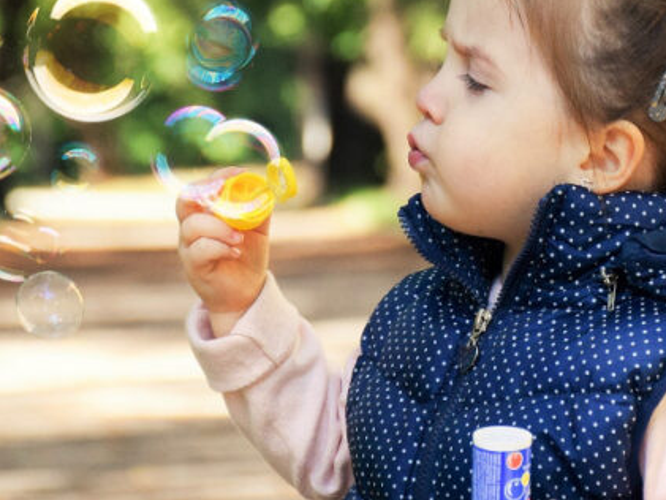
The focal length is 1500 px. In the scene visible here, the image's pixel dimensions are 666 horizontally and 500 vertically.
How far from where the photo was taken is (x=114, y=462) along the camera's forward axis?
6101 mm

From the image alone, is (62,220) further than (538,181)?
Yes

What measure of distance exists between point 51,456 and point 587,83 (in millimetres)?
4837

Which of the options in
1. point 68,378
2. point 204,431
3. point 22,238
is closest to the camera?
point 22,238

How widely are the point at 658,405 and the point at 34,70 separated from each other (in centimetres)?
170

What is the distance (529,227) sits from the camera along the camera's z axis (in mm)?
1806

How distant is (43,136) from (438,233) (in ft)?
99.3

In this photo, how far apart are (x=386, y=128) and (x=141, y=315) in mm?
10157

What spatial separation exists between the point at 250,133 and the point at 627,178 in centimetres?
84

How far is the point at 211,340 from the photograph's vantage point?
2010 mm

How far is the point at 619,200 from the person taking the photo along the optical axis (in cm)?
173

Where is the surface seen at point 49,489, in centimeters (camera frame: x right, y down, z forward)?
(-108, 91, 566)

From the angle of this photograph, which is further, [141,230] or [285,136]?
[285,136]

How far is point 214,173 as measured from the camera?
204 centimetres

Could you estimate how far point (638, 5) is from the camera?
1.71 meters

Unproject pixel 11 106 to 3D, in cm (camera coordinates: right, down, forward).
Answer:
(-67, -30, 311)

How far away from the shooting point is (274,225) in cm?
2016

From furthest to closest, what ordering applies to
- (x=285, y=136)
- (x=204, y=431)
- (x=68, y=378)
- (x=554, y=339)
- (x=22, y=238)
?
(x=285, y=136), (x=68, y=378), (x=204, y=431), (x=22, y=238), (x=554, y=339)

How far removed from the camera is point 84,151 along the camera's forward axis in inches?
129

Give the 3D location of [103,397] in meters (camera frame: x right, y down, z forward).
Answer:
(-1.16, 0.75, 7.51)

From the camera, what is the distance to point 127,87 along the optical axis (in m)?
2.93

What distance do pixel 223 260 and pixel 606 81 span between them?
0.57 meters

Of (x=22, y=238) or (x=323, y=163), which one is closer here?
(x=22, y=238)
